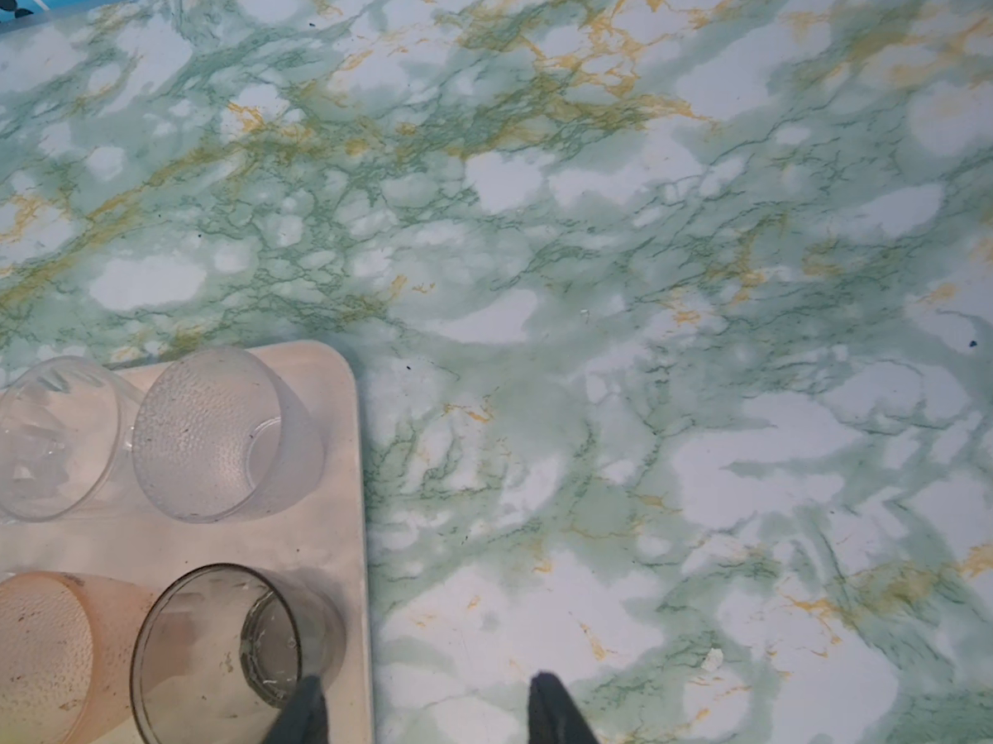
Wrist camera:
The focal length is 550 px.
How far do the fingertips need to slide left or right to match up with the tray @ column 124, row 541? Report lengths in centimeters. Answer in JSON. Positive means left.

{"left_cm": 17.2}

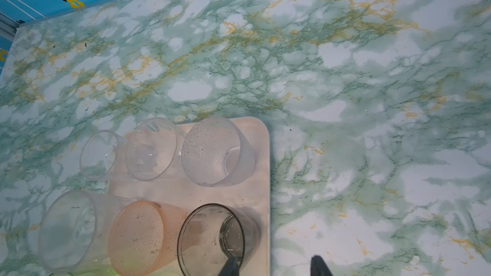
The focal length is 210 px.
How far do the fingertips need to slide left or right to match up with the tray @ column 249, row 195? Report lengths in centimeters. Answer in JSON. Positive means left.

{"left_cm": 2.9}

